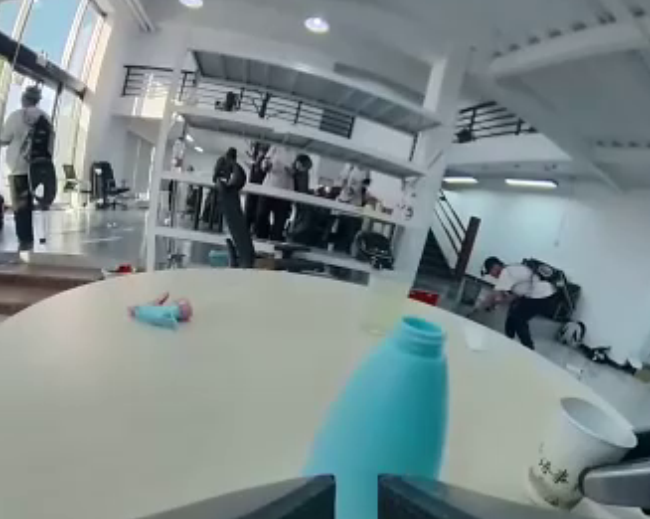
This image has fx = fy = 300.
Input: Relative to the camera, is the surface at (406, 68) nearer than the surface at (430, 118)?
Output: No
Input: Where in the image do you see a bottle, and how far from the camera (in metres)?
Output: (388, 428), 0.124 metres
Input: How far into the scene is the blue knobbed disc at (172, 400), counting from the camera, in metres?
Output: I'd need a view that shows the blue knobbed disc, and this one doesn't.
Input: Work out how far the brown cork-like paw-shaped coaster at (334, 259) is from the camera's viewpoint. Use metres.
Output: I can't tell, because I don't see any brown cork-like paw-shaped coaster.
